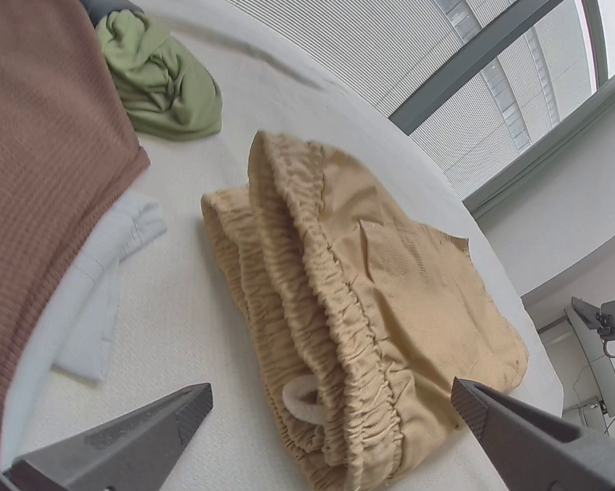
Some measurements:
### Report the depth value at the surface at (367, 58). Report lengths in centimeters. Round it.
Around 106 centimeters

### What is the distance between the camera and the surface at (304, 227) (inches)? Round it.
Around 4 inches

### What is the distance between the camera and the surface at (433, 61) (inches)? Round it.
Around 44 inches

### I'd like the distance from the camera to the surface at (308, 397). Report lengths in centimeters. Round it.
Around 9 centimeters

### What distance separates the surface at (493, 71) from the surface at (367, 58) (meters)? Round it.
Around 0.76 meters

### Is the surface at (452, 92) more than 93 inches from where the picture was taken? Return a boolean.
False

